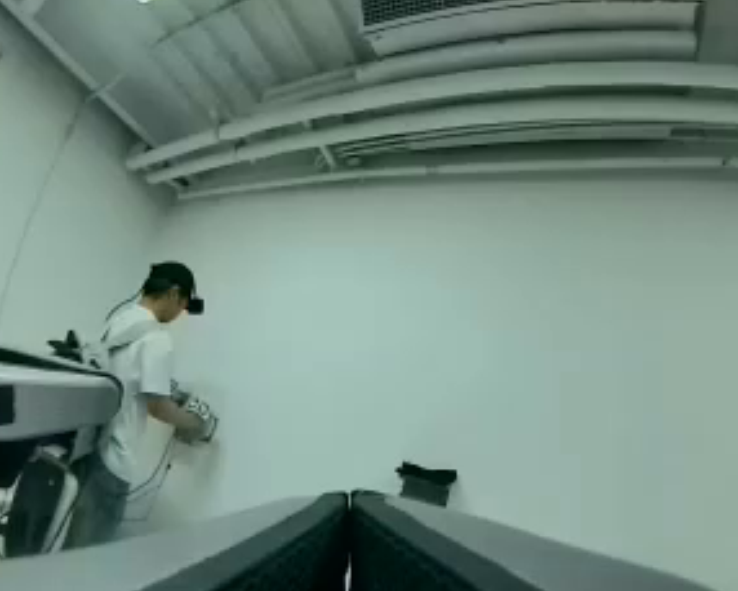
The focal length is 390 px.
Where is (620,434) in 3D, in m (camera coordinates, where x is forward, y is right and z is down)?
(1.192, 0.877, 0.484)

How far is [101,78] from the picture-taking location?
2.044 m

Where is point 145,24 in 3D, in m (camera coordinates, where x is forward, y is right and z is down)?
(1.780, -1.277, -1.573)

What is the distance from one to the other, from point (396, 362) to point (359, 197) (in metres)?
1.034

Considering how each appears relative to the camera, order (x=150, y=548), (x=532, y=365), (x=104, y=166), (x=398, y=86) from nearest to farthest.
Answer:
1. (x=150, y=548)
2. (x=532, y=365)
3. (x=398, y=86)
4. (x=104, y=166)

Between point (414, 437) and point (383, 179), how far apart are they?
143.8cm

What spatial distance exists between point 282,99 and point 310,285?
1.104 meters

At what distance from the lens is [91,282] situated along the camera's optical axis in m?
2.268

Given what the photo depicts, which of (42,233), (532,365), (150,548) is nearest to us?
(150,548)

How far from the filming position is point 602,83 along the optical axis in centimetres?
131.9

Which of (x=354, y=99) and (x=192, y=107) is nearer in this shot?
(x=354, y=99)

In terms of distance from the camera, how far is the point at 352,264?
197.5 cm

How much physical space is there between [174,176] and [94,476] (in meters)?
2.066

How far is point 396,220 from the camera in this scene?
201.6 cm

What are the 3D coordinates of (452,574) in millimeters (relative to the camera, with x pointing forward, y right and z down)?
(68, 17, 56)

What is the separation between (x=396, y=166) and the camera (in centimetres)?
206.4

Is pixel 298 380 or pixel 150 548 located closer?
pixel 150 548

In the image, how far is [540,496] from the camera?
1194mm

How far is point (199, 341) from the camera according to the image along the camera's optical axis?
2082 mm

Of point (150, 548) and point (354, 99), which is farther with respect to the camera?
point (354, 99)

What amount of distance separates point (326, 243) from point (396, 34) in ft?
3.618

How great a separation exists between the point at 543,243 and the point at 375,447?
3.735ft

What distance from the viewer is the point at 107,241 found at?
2.379 m
